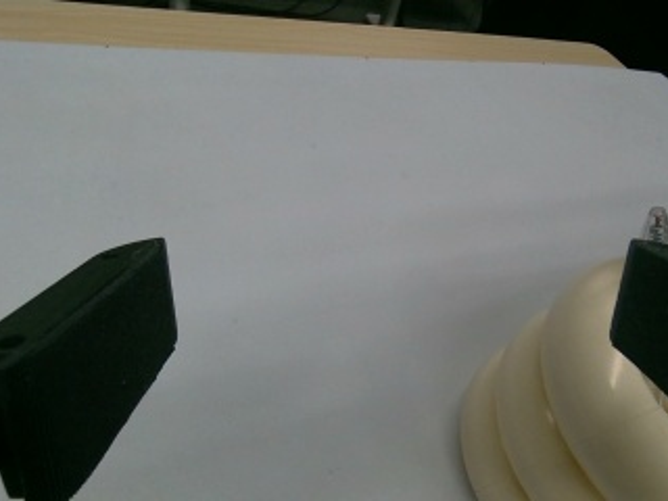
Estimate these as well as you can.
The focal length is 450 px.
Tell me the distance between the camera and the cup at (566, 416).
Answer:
0.128 m
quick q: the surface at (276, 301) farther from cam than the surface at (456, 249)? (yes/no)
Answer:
no
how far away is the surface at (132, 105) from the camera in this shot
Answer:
0.289 m
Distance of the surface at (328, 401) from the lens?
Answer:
0.198 m
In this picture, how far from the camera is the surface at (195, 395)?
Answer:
0.189 m
